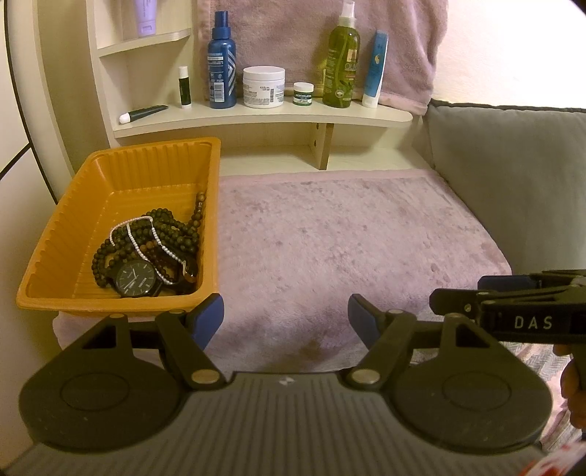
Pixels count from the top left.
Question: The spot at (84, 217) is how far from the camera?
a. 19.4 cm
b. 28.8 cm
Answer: b

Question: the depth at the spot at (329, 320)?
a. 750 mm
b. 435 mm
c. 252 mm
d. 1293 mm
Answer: c

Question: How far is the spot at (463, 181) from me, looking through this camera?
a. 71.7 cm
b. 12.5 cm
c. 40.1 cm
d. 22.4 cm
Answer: c

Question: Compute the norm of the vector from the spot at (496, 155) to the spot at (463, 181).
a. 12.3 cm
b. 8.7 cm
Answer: b

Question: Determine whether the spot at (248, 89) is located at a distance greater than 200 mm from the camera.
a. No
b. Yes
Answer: b

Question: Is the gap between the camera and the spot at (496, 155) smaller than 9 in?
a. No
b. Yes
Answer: a

